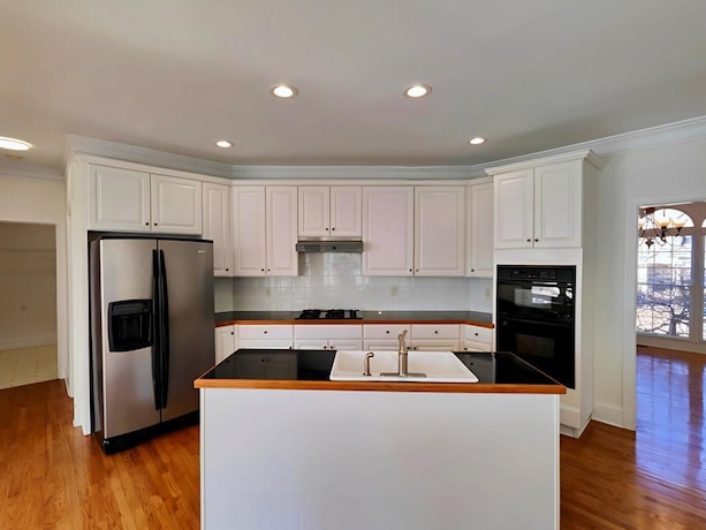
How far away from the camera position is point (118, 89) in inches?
82.1

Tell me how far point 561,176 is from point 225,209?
3312mm

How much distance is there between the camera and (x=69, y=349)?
12.0 ft

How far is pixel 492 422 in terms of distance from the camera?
1576 mm

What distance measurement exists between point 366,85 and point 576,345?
2.65m

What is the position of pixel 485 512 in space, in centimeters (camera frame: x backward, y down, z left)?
(-159, 122, -65)

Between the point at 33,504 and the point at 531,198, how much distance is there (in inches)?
168

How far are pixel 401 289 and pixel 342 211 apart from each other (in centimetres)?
121

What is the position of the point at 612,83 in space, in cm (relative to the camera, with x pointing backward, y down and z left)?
(-206, -114, -163)

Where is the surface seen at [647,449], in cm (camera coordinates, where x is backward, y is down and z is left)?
(-260, 149, -237)

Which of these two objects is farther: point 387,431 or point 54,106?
point 54,106

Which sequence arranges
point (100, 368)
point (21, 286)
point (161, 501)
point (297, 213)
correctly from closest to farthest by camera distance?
point (161, 501)
point (100, 368)
point (297, 213)
point (21, 286)

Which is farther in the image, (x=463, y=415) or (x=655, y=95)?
(x=655, y=95)

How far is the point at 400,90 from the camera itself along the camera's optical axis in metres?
2.12

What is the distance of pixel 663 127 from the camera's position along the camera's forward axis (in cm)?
270

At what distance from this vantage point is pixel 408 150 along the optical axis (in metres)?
3.29

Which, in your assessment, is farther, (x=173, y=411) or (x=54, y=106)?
(x=173, y=411)

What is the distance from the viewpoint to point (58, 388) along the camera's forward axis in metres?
3.88

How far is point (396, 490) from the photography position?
5.26 feet

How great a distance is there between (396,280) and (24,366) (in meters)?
5.46

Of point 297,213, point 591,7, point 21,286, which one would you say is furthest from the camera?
point 21,286

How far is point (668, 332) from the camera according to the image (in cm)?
579

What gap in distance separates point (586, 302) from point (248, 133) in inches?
132
